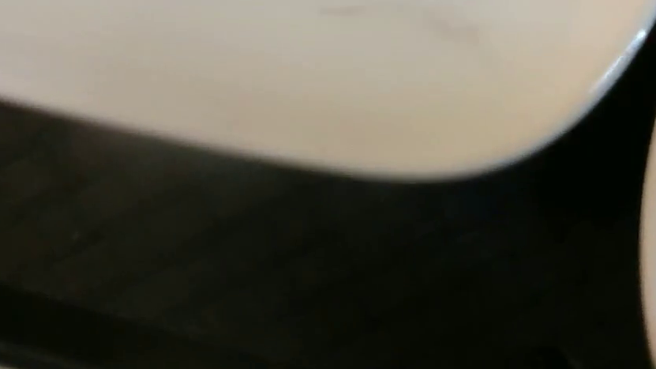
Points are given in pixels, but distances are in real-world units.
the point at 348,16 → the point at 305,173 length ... 3.3 centimeters
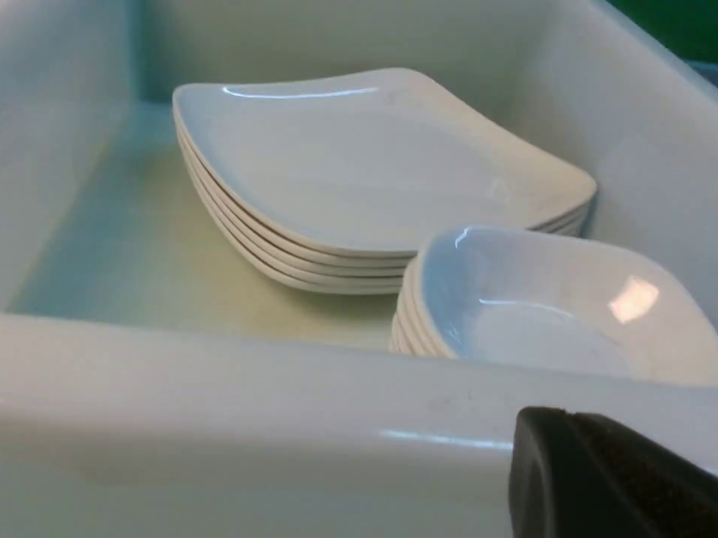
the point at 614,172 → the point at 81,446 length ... 35.6 centimeters
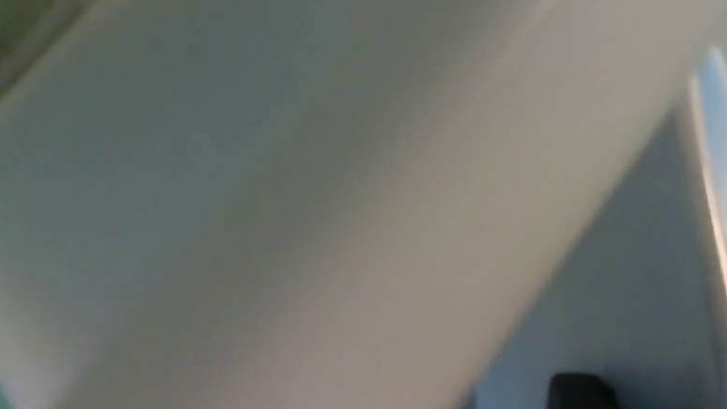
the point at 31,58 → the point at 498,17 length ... 15.6 centimeters
